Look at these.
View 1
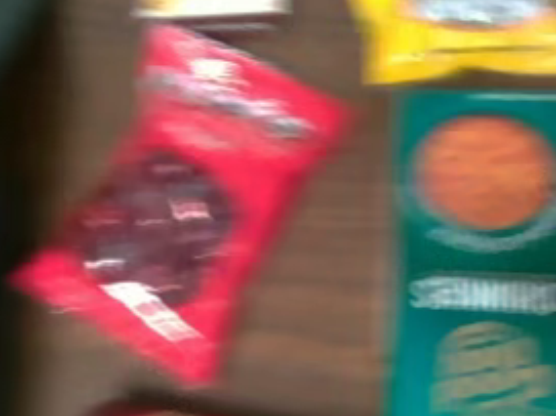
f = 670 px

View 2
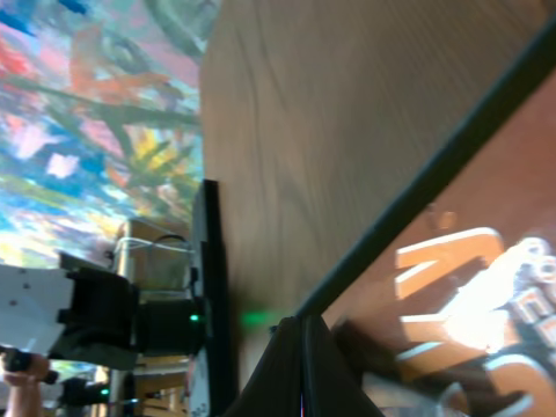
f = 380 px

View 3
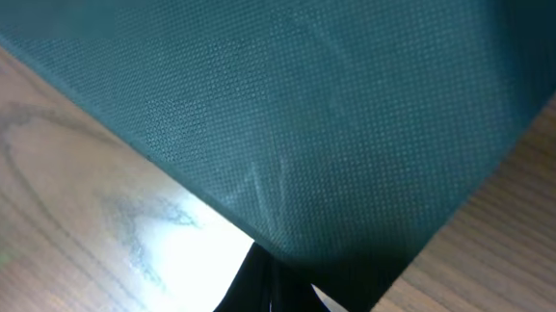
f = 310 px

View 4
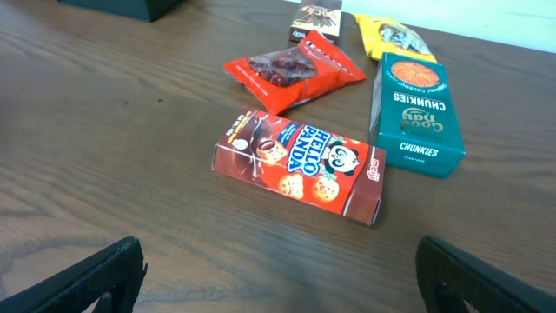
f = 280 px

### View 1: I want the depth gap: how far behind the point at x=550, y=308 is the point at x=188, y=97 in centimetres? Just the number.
7.4

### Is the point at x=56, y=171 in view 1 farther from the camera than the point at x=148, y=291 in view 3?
yes

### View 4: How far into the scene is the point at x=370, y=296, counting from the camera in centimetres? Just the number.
20.7

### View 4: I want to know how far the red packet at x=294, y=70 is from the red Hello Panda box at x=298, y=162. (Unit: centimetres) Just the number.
15.2

